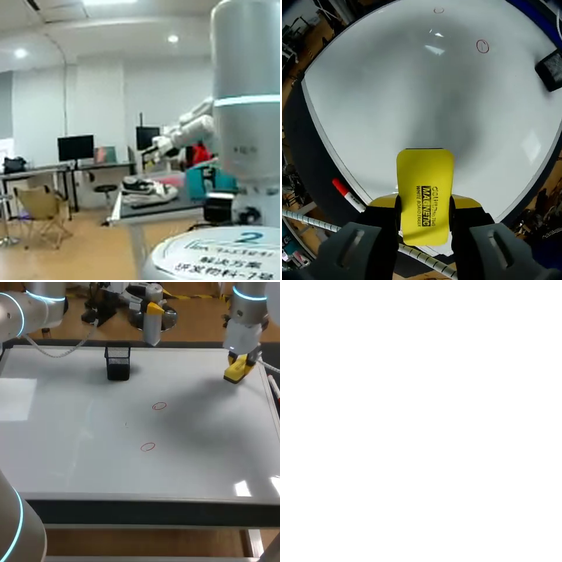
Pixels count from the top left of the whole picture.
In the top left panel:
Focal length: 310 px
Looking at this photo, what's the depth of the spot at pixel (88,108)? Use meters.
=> 5.003 m.
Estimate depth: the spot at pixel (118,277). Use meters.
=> 2.375 m.
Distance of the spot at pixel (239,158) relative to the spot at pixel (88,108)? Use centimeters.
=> 485.7 cm.
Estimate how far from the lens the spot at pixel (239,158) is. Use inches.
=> 10.8 in.
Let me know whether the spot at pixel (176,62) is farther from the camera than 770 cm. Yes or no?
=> No.
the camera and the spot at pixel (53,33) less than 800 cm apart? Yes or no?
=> Yes.
